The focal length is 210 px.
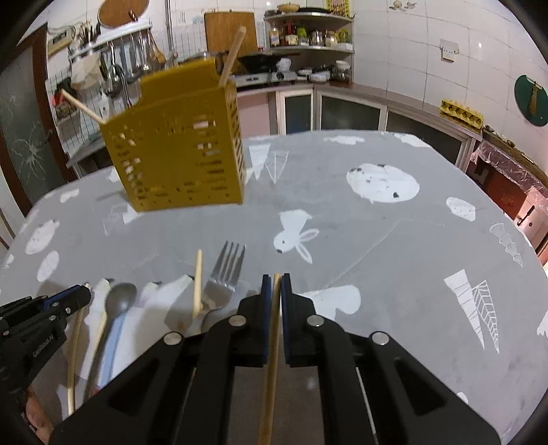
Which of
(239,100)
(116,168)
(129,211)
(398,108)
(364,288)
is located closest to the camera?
(364,288)

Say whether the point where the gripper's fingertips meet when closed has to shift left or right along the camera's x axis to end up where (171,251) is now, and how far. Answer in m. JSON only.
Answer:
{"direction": "left", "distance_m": 0.102}

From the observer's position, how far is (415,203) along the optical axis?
0.219 meters

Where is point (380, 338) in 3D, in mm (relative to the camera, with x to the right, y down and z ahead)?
(37, 40, 60)

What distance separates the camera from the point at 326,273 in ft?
0.533

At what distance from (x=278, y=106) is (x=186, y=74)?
111.6cm

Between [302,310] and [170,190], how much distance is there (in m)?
0.205

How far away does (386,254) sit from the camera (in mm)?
171

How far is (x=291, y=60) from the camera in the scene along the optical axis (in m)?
1.448

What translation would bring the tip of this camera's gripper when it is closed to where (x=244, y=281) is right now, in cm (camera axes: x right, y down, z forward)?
(-2.5, 0.9, 3.2)

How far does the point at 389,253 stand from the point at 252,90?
1148 millimetres

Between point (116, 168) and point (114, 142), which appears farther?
point (116, 168)

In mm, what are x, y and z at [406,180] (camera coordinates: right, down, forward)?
(190, -64, 257)

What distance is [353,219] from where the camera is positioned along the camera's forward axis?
205 millimetres

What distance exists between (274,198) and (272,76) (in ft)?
3.995

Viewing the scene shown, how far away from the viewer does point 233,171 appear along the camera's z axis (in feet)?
0.696

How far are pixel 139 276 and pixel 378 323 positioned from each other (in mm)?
207

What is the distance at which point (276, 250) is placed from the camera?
0.601 ft

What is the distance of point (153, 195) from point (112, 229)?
0.077 m

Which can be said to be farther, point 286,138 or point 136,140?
point 286,138

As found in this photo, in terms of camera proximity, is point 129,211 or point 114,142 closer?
point 114,142

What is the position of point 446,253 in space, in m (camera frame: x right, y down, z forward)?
(0.175, 0.029, 0.161)

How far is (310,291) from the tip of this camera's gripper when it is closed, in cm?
3.7

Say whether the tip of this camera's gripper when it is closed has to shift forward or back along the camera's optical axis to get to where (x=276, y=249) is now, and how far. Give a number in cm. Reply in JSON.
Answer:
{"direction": "forward", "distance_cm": 5.5}

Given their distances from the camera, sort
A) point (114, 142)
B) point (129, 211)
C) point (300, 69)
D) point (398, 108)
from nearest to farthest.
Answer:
1. point (114, 142)
2. point (129, 211)
3. point (398, 108)
4. point (300, 69)

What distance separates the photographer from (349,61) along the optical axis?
1.329 metres

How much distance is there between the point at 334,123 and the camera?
128.5cm
